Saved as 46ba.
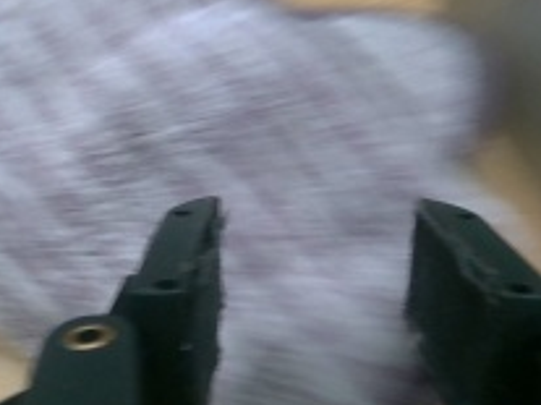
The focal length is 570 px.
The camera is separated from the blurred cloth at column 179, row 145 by 16.8 cm.
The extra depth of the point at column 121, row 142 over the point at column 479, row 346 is 9.1 cm.
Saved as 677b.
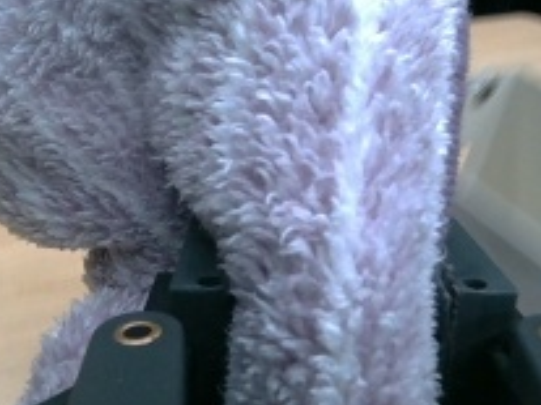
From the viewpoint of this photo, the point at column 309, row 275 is 7.4 cm away.
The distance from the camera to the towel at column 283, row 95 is 8.1 cm.
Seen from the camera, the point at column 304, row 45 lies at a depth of 8.1 cm.
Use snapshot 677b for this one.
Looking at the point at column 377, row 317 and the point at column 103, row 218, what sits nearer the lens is the point at column 377, row 317.
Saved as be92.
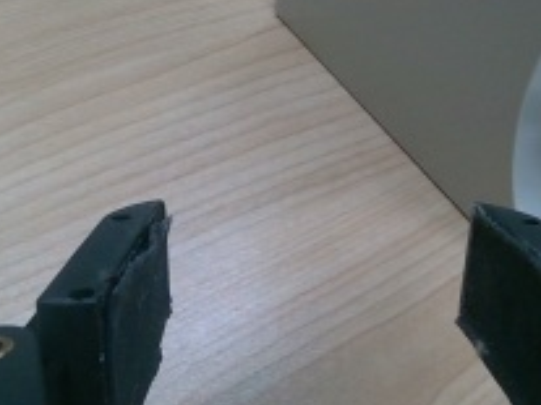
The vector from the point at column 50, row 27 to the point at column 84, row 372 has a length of 16.7 cm.
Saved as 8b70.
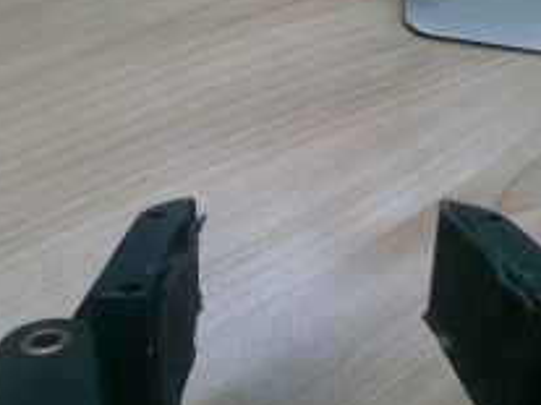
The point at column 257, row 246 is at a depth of 14.5 cm.
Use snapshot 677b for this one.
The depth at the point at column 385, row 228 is 7.5 cm.
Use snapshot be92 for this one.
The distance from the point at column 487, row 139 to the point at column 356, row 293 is 5.4 cm.
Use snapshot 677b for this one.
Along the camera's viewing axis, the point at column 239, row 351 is 7.9 cm out.
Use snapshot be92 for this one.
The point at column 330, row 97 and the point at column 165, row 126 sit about 5.7 cm from each other.
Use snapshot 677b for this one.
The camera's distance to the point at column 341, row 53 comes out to 7.9 cm.
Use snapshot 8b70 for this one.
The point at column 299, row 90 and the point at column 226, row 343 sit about 9.1 cm from each other.
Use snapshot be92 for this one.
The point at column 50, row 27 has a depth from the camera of 19.9 cm.
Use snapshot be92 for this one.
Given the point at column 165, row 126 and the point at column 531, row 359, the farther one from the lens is the point at column 165, row 126.
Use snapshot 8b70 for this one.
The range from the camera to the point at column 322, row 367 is 12.5 cm.
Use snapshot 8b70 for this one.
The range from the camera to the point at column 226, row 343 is 12.8 cm.
